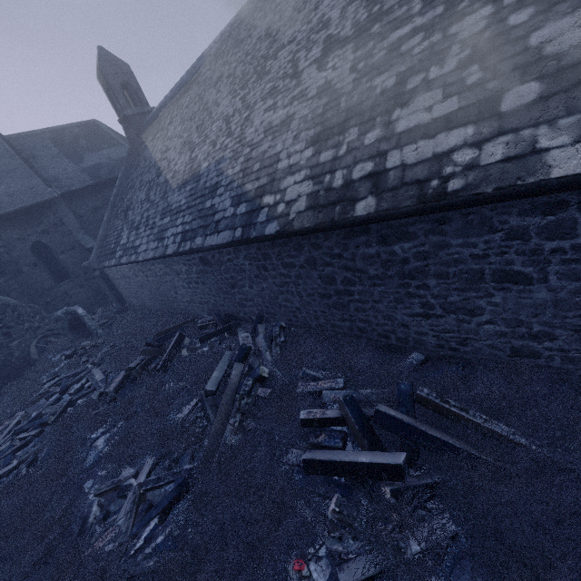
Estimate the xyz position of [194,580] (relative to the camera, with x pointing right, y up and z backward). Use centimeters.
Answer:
(-108, -327, -327)

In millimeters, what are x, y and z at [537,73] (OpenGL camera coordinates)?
(2595, 2280, -3047)

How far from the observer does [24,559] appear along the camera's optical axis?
4418mm

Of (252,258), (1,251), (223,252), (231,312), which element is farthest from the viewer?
(1,251)

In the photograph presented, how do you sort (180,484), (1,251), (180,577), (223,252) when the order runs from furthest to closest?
1. (1,251)
2. (223,252)
3. (180,484)
4. (180,577)

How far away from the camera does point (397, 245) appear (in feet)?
14.1

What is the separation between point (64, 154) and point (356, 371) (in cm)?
2331

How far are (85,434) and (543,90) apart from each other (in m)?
9.74

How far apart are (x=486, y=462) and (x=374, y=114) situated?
189 inches

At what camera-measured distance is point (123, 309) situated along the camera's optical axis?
15.9 metres

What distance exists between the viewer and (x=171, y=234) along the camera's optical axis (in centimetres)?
941

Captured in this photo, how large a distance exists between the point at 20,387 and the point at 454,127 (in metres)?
16.0

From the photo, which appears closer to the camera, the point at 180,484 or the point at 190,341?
the point at 180,484

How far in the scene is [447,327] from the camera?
14.8 ft

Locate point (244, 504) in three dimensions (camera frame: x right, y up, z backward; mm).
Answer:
(-588, -2741, -3725)

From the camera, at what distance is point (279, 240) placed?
5.88 metres

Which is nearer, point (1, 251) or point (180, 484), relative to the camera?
point (180, 484)

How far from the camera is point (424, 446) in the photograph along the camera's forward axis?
3.53 metres

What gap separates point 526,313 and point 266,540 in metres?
4.29

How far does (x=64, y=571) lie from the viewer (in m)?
3.90

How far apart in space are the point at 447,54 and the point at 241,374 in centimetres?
618

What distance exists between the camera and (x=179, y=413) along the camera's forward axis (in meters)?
6.47

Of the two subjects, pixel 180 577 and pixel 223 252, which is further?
pixel 223 252
